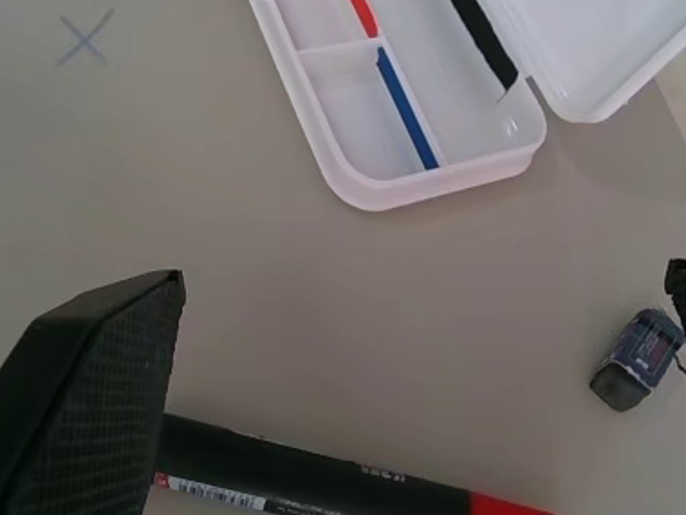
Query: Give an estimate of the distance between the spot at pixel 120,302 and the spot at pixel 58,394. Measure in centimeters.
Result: about 2cm
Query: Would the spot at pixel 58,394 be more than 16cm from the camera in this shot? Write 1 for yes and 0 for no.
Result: 0
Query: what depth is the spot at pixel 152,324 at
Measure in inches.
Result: about 4in
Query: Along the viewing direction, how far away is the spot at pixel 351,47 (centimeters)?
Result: about 26cm
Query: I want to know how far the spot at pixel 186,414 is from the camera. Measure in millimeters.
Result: about 204mm
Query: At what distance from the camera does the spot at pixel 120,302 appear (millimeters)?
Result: about 83mm
